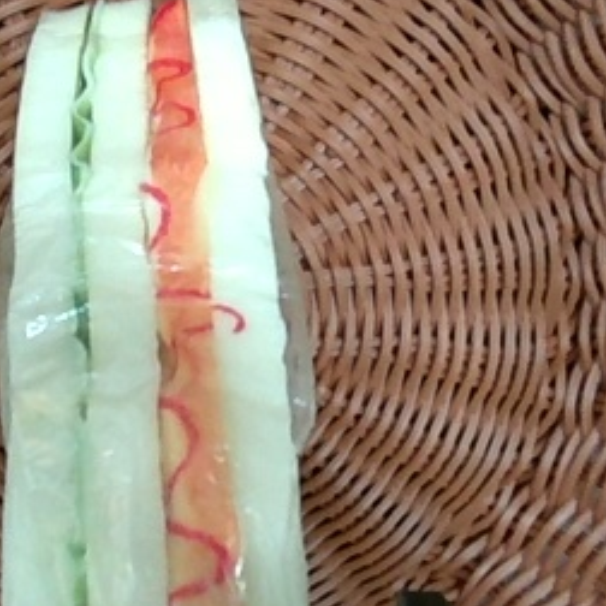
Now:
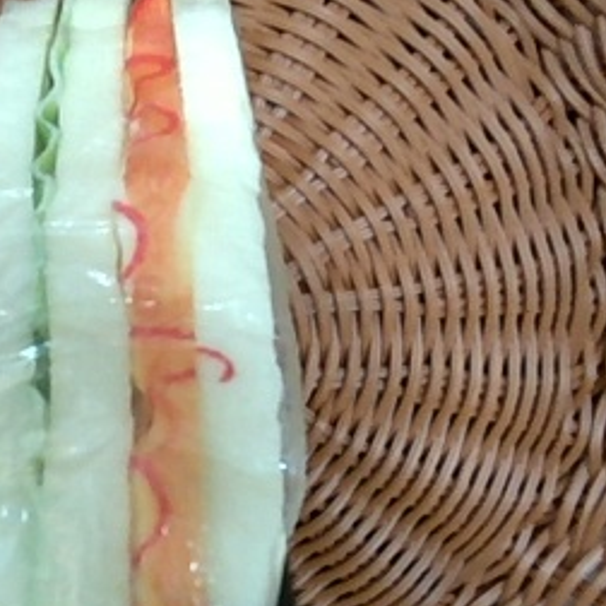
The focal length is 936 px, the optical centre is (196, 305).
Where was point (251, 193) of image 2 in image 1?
[259, 176]
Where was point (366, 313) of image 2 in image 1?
[361, 288]
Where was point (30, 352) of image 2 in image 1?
[72, 311]
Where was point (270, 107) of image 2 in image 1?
[274, 104]
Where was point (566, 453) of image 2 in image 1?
[543, 416]
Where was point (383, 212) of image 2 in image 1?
[375, 198]
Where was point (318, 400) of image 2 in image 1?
[319, 366]
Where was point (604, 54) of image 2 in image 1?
[570, 56]
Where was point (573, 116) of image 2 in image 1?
[545, 112]
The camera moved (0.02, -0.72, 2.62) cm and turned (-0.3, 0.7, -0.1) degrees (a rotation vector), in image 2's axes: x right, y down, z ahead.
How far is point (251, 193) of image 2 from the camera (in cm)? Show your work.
Same point in image 1: (259, 176)
Lens distortion: small
Corrected for the turn = (259, 176) rotated by (0.3, -0.7, 0.1) degrees = (248, 171)
Shift in y = 171 − 193 = -22 px
Pixels from centre = 171 − 305 = -134 px
Depth = (focal length × move down − pixels from centre × move ahead) ÷ shift = (936 × (-0.72) − (-134) × 2.62) ÷ (-22) = (-673.92 − (-351.08)) ÷ (-22) = -322.84 ÷ (-22) = 14.7 cm
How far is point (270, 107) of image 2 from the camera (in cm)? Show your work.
Same point in image 1: (274, 104)
Lens distortion: small
Corrected for the turn = (274, 104) rotated by (0.3, -0.7, 0.1) degrees = (263, 99)
Shift in y = 99 − 107 = -8 px, too small to triangulate
Estimated depth ≈ 21.0 cm
